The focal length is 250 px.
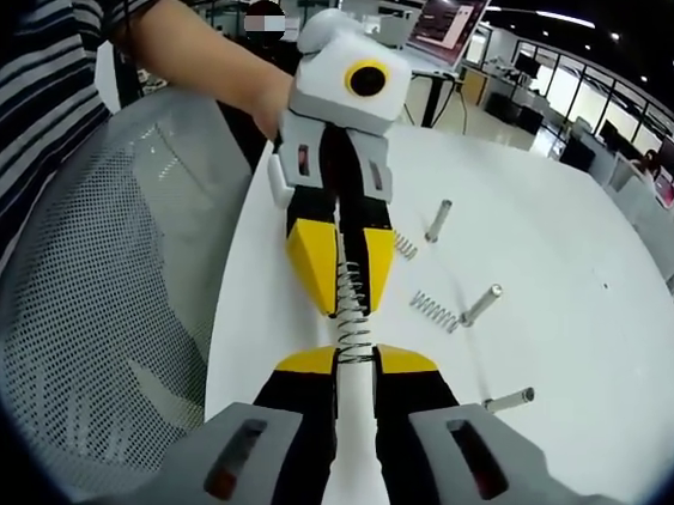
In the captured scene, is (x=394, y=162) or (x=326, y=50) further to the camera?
(x=394, y=162)

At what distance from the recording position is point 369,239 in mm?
137

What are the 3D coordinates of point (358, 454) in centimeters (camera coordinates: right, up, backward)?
(1.4, -14.9, -14.2)

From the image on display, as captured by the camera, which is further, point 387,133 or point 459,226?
point 387,133

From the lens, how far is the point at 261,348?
19.3cm

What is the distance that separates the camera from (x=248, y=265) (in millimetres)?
246

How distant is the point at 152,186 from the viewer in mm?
196

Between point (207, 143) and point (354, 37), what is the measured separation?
0.825 feet

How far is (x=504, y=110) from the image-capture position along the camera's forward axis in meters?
3.497

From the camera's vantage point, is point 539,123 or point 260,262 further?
point 539,123

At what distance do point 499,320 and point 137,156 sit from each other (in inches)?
15.88

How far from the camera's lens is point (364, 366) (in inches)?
7.48

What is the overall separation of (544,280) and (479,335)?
15.5 cm

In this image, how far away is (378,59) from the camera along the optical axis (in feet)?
0.336

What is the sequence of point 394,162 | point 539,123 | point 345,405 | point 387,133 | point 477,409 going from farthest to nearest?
1. point 539,123
2. point 387,133
3. point 394,162
4. point 345,405
5. point 477,409

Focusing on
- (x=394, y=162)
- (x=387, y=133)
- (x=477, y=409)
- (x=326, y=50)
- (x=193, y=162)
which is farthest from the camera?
(x=387, y=133)

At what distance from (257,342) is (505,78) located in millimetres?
5770

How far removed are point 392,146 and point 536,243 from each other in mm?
315

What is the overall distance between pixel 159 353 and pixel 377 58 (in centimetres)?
26.9

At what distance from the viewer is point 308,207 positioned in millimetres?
128

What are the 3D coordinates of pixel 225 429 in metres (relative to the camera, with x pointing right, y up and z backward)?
(-0.029, -0.045, -0.049)

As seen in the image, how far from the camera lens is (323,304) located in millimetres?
120

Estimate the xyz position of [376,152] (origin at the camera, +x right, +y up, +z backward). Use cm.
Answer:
(2.6, 6.7, -16.0)
